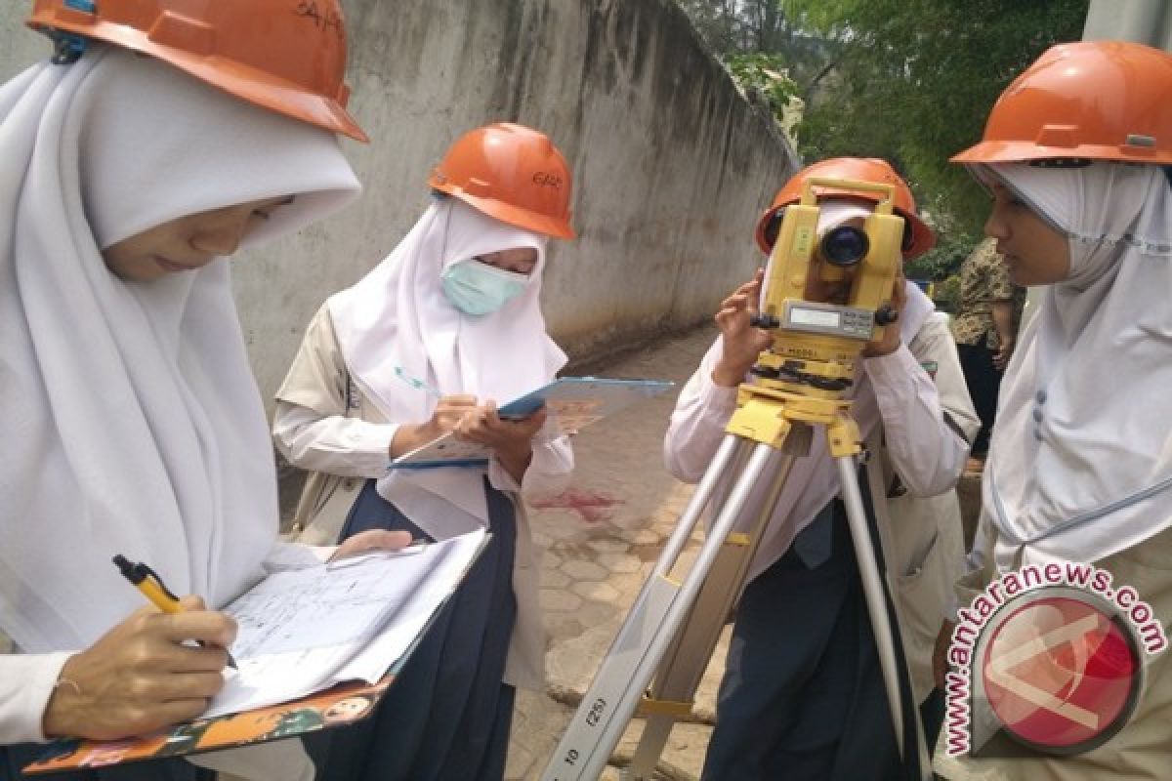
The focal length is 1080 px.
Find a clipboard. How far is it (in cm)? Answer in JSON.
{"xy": [559, 405], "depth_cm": 126.7}
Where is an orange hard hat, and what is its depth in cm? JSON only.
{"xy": [858, 174], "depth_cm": 146.7}
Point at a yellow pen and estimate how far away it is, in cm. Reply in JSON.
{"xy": [153, 591], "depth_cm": 82.6}
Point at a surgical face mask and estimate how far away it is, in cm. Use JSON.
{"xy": [481, 287], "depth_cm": 149.0}
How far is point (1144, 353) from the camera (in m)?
1.160
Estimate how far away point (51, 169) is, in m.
0.891
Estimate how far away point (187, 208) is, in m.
0.930
